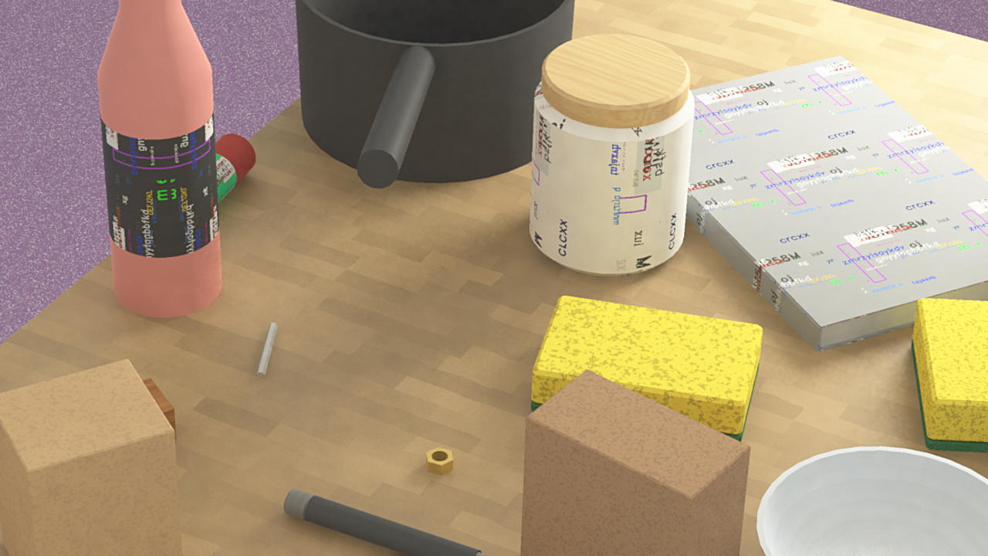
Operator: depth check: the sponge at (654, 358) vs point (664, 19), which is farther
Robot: point (664, 19)
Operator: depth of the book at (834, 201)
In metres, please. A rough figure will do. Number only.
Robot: 1.4
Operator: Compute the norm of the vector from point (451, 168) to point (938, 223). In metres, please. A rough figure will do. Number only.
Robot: 0.3
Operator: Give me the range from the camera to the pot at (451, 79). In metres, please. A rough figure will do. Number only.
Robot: 1.4
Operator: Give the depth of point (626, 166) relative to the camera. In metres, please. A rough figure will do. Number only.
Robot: 1.4
